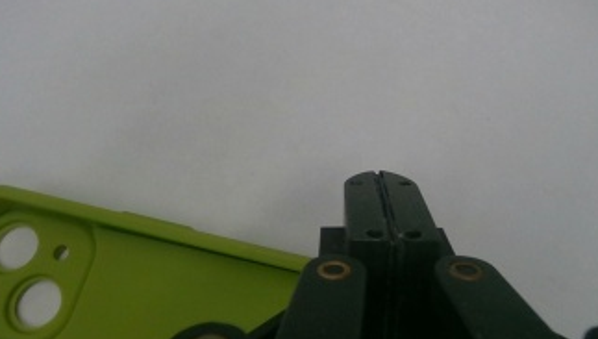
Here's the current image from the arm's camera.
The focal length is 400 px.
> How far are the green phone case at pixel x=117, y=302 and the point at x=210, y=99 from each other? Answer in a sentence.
I get 0.067m.
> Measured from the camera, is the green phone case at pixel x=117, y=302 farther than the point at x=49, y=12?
no
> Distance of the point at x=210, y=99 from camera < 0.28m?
yes
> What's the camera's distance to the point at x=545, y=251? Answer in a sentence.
That's 0.110m.
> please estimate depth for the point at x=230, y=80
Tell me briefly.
Around 0.137m.
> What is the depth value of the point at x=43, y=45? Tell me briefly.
0.146m or so.
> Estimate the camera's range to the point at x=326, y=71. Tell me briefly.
Roughly 0.136m from the viewpoint.
